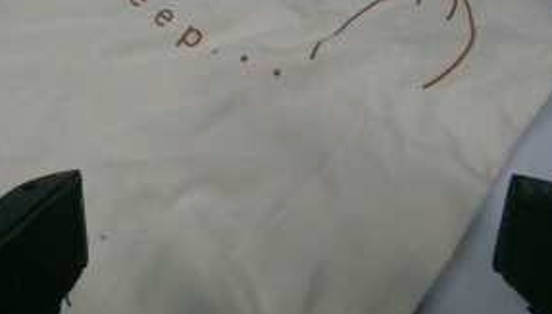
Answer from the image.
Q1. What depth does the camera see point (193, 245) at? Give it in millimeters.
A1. Roughly 125 mm from the viewpoint.

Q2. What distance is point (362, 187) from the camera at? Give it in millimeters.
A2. I'd say 134 mm.

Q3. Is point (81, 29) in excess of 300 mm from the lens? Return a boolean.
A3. False

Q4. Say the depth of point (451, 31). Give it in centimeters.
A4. About 17 cm.

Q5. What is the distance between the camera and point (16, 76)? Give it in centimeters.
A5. Maybe 16 cm.

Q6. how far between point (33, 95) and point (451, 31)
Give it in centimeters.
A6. Best guess: 17 cm.

